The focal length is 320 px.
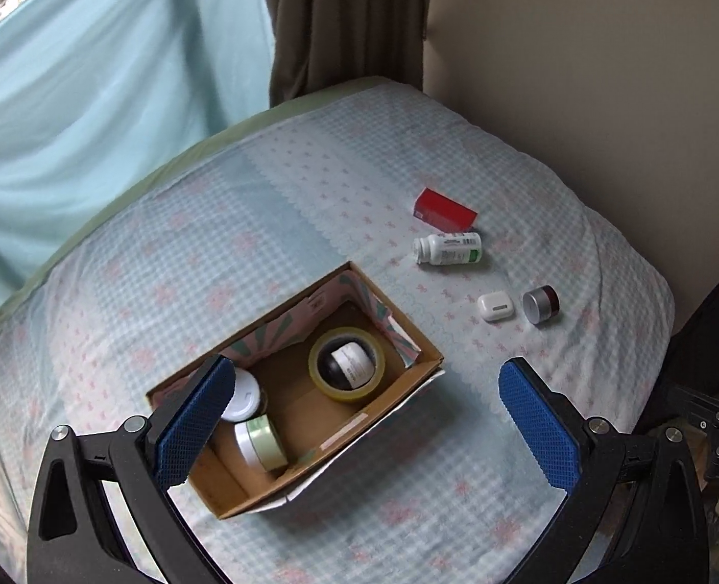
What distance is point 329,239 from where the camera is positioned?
50.4cm

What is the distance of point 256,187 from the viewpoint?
0.554m

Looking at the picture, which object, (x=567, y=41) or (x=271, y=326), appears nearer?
(x=271, y=326)

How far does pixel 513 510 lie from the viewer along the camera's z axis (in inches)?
12.22

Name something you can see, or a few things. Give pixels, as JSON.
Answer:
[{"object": "cardboard box", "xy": [414, 365]}]

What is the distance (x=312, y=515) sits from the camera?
32.2 centimetres

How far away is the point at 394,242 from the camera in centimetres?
50.6

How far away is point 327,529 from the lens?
0.314 meters

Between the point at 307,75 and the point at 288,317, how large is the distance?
678mm

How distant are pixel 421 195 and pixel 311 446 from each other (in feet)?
1.380

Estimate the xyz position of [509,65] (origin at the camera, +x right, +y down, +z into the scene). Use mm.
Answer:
(398, -594, 601)

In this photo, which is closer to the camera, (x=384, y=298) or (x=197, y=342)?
(x=384, y=298)

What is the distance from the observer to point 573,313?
436 millimetres

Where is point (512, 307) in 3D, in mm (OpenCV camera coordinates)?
(234, 27, 442)

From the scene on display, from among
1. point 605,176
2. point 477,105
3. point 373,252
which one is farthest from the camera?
point 477,105

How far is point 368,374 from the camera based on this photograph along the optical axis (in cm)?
37.3

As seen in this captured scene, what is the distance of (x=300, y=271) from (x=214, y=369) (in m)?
0.383

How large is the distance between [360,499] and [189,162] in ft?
2.345
